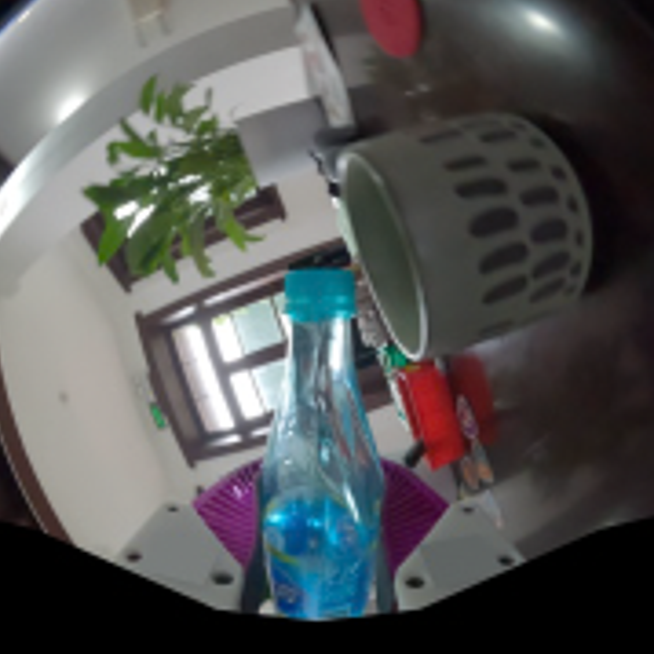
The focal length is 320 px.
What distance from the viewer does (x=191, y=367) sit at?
3747mm

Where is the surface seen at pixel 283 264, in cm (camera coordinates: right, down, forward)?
(-47.4, -67.6, 340.4)

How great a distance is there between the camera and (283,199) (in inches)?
132.48

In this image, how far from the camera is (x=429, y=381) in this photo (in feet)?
1.288

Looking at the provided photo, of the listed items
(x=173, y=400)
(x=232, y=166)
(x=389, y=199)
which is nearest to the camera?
(x=389, y=199)

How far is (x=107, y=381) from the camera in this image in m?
2.836

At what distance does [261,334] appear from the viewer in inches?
148.25

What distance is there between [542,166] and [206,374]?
404.4cm

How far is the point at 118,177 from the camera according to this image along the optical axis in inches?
21.13

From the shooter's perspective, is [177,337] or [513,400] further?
[177,337]

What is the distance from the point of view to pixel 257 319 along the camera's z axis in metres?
3.766

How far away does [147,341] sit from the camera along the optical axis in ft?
10.911

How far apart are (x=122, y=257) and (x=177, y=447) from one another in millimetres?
2397

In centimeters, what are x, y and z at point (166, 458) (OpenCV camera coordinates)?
(-198.7, 163.0, 335.4)

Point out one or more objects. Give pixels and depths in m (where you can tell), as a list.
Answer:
- white slatted pot (465,217): 0.096 m
- clear blue plastic bottle (316,436)
- green leafy plant (180,180)

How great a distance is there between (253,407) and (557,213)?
392.8cm

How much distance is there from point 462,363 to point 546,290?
0.237 meters

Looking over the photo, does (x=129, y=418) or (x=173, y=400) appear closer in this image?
(x=129, y=418)
